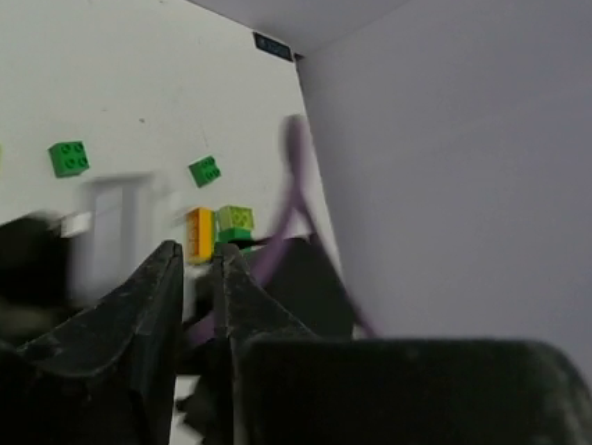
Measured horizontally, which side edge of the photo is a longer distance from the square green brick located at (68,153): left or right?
right
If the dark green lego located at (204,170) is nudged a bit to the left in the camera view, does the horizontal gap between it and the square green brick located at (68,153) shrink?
yes
